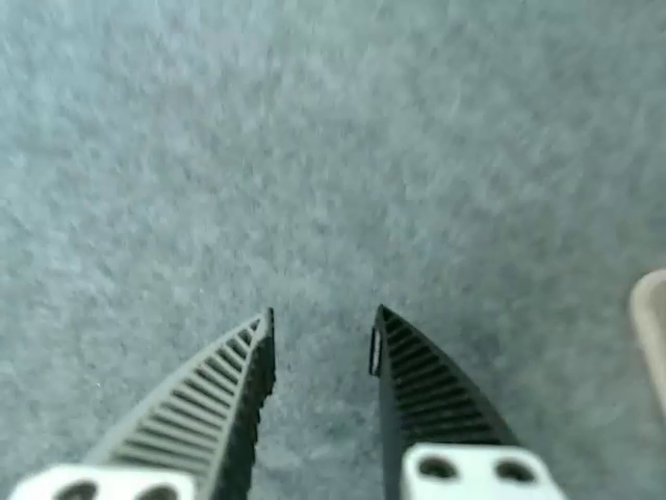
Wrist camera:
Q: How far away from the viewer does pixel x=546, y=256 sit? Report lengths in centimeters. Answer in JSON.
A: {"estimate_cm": 19}
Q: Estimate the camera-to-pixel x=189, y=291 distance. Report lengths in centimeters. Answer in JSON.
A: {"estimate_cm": 18}
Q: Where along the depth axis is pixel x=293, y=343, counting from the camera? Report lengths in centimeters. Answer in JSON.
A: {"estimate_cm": 18}
